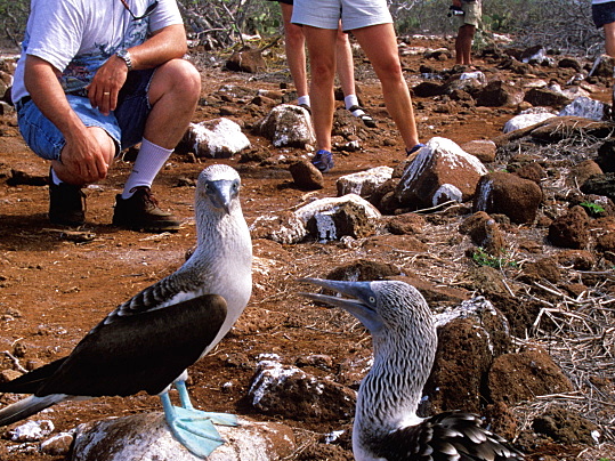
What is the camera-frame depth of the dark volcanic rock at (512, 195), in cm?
444.1
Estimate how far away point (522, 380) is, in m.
2.932
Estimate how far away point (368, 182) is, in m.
5.254
